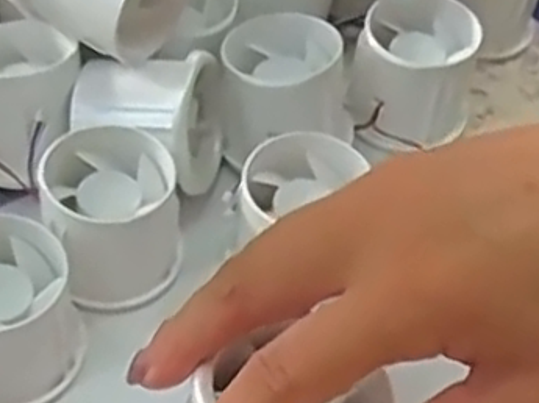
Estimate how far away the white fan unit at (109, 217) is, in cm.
38.3
